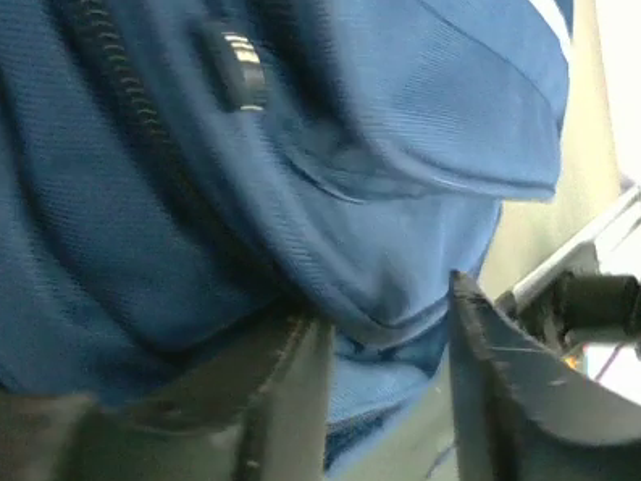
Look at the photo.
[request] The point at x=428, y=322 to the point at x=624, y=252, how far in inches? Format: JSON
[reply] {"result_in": 25}
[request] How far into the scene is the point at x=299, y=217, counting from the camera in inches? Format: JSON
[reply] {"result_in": 4}
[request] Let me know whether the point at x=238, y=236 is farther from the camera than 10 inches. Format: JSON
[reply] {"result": false}
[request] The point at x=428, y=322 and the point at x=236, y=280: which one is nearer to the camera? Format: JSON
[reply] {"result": "point at x=236, y=280"}
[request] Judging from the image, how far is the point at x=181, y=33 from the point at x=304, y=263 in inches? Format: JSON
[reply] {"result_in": 2}
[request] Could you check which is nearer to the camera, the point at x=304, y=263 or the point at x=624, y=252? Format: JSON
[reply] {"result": "point at x=304, y=263"}
